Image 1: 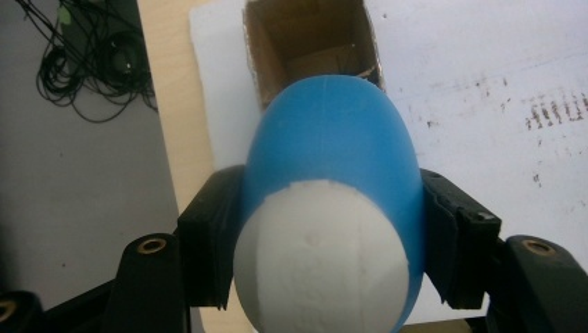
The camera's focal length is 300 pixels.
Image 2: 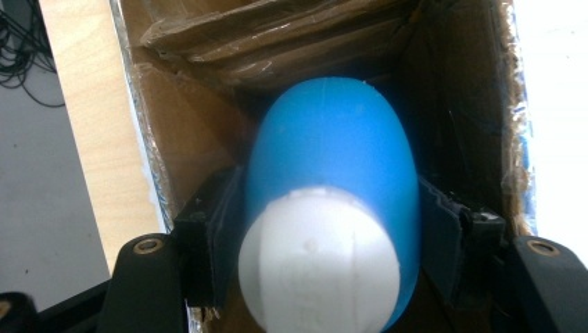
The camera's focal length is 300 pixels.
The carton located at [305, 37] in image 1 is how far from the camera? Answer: 35.9 cm or so.
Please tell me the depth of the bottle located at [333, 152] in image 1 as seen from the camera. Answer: It's roughly 7.2 cm from the lens.
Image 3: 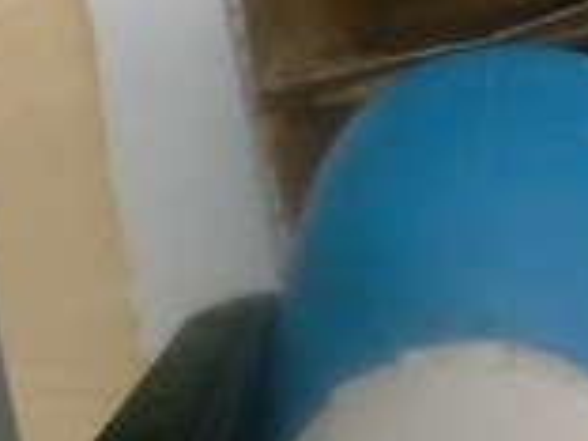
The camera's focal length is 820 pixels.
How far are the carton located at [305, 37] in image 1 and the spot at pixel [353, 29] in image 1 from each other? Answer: roughly 5.7 cm
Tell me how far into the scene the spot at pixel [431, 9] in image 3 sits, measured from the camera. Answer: Estimated at 33.7 cm.
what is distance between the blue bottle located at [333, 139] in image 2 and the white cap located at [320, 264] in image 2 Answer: I'd say 3.0 cm.
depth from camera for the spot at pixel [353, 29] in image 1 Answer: 35.9 cm from the camera.
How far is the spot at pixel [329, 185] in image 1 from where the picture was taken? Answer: Looks like 6.8 cm.
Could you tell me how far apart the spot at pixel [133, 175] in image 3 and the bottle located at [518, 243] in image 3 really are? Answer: Around 33.1 cm, point to point.
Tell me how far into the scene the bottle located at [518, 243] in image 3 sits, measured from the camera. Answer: 7.1 cm.
